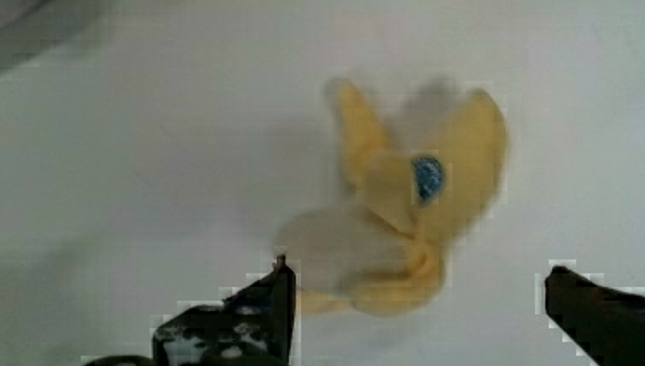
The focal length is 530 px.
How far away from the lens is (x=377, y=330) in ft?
0.750

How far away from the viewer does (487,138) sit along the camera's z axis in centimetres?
23.1

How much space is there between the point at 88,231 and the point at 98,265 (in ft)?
0.052

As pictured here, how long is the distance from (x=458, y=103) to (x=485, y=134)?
21mm

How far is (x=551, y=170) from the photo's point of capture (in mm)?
235

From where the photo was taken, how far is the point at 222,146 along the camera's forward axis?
0.235 metres

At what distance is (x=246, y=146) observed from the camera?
0.235 metres

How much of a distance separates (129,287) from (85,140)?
0.069 m

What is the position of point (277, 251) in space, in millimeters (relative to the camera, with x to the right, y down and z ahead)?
(-19, 30, 230)

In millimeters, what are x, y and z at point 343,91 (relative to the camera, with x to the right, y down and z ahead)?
(9, -41, 240)

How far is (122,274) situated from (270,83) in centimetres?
10.5

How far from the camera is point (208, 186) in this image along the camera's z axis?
0.762 feet

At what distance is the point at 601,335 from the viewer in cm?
14.1

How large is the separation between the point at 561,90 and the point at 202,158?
16.3 centimetres

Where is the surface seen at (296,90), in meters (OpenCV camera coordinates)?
(-0.012, -0.042, 0.239)

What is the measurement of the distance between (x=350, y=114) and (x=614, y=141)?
116mm

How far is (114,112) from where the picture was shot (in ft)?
0.778

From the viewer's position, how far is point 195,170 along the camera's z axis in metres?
0.233
